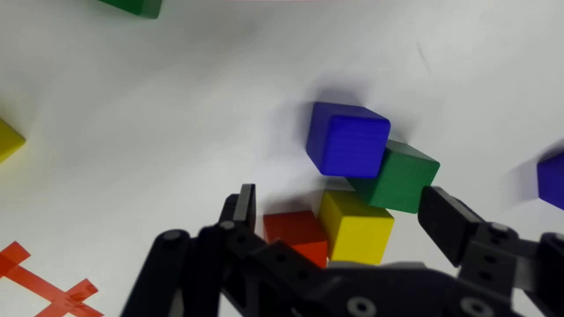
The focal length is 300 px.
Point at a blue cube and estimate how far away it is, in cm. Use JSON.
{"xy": [349, 129], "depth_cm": 22.3}
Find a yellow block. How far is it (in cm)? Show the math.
Pixel: (357, 223)
Endpoints: (321, 224), (390, 230)
Span in pixels = √((390 - 321)² + (230 - 224)²) = 69 px
Actual span ≈ 6.1 cm
Depth = focal length · actual span / span in pixels = 300 · 6.1 / 69 = 26.5 cm
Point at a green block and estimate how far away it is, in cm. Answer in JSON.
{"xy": [390, 192], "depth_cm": 25.1}
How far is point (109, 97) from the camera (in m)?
0.236
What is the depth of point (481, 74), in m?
0.282
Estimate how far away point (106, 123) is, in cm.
24.3
